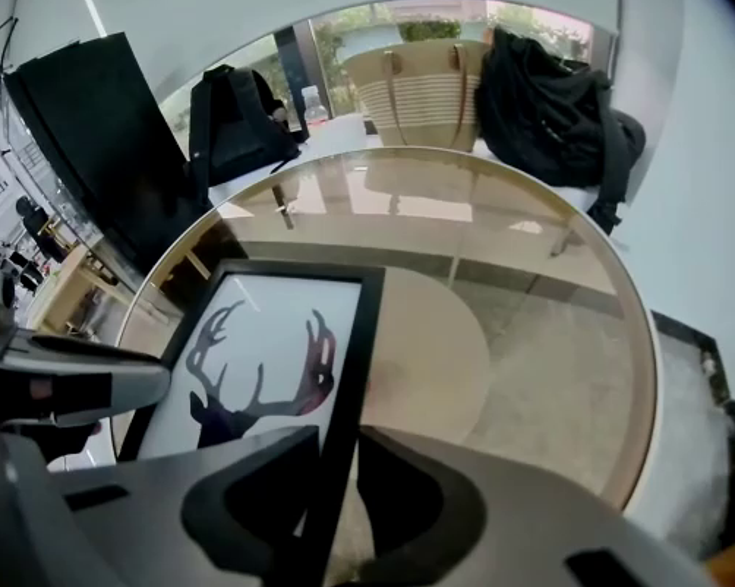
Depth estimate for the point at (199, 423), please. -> 10.1 cm.
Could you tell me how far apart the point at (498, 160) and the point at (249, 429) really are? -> 64.6 cm.
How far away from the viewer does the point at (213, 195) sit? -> 65.7 cm.
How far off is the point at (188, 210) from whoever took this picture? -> 58.8 cm.
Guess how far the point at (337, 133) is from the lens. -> 50.2 cm.
